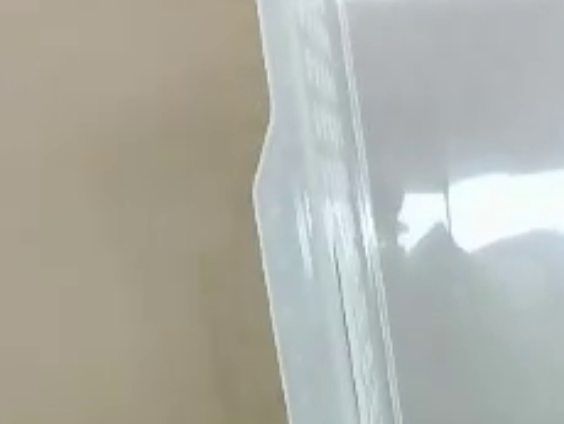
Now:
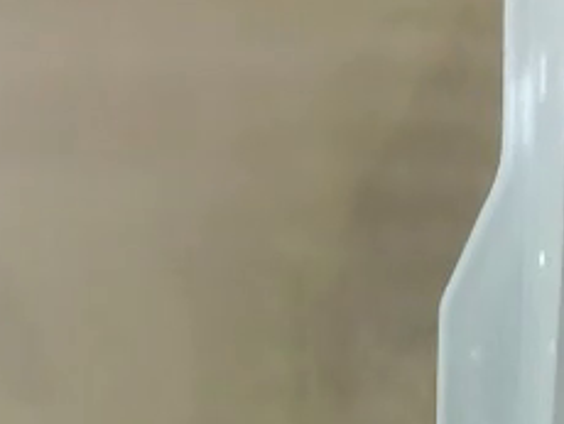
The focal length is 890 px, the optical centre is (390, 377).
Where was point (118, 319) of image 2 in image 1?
[93, 313]
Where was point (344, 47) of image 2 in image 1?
[218, 109]
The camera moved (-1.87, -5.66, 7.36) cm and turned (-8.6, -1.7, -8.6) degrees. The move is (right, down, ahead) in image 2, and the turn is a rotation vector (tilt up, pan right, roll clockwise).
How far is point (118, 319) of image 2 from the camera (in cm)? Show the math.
Same point in image 1: (93, 313)
Lens distortion: too large to triangulate
Depth by eye ≈ 17.1 cm
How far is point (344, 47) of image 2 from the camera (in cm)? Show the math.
Same point in image 1: (218, 109)
Lens distortion: too large to triangulate
Depth by eye ≈ 15.1 cm
